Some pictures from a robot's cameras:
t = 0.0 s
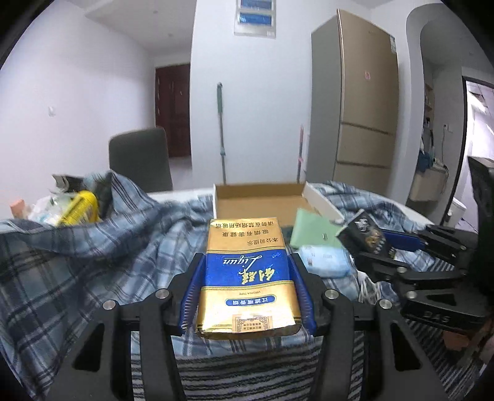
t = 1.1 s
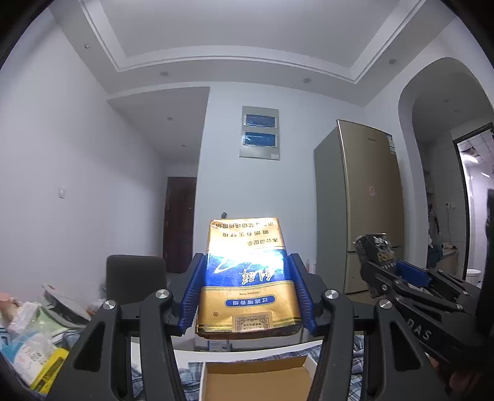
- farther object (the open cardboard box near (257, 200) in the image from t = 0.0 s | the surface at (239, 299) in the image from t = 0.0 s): open cardboard box near (257, 200) in the image from t = 0.0 s
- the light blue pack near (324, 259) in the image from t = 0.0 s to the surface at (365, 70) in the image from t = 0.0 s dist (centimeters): 122
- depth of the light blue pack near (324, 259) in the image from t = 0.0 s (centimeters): 25
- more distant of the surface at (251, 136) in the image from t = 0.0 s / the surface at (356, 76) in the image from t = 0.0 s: surface at (251, 136) in the image from t = 0.0 s
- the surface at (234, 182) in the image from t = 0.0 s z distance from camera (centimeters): 156
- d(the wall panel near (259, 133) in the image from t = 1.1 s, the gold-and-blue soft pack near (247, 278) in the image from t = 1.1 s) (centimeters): 156
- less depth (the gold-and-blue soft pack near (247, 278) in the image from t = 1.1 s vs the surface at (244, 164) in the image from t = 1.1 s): gold-and-blue soft pack near (247, 278) in the image from t = 1.1 s
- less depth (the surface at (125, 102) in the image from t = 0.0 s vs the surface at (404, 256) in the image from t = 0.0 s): surface at (404, 256) in the image from t = 0.0 s
